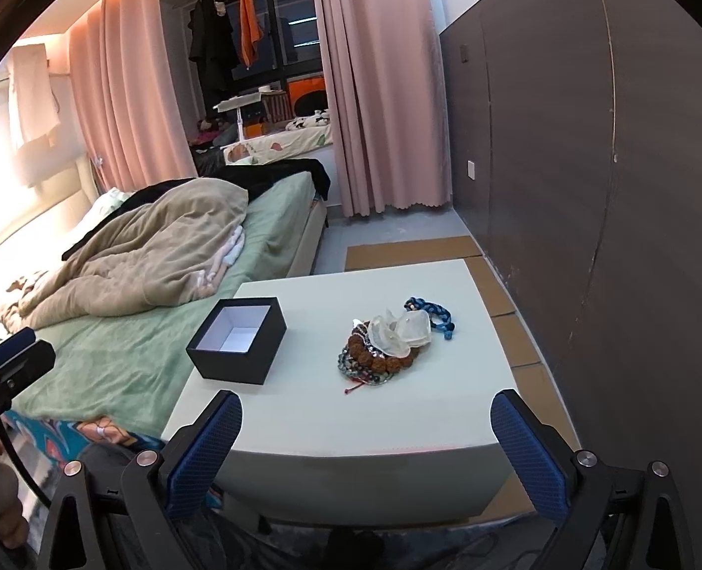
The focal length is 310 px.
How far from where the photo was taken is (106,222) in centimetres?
84.2

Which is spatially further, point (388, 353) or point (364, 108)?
point (364, 108)

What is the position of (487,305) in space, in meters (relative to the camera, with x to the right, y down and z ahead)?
(0.521, 0.074, 1.091)

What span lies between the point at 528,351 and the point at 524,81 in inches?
34.56

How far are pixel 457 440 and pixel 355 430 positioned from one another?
107mm

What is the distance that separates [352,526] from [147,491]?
62.1cm

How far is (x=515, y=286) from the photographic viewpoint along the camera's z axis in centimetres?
105.6

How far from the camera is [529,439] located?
0.072 meters

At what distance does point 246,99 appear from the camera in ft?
5.635

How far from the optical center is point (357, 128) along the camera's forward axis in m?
1.622

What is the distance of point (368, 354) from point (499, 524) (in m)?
0.537

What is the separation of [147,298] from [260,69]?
107.15 inches

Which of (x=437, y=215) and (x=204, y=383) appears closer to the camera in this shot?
(x=204, y=383)

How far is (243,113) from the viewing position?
1.862 metres

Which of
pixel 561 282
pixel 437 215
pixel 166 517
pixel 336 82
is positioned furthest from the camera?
pixel 437 215

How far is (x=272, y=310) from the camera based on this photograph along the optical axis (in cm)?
42.2

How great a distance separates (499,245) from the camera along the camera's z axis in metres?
1.192

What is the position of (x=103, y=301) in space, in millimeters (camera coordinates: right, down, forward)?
(-630, 28, 589)

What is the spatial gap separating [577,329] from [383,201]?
4.871 ft

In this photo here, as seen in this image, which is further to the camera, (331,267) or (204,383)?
(331,267)

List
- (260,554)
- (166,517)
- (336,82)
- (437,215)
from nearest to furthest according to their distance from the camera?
(166,517)
(260,554)
(336,82)
(437,215)

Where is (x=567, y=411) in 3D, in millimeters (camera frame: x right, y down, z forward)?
(605, 345, 646)

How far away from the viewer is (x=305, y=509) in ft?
1.340
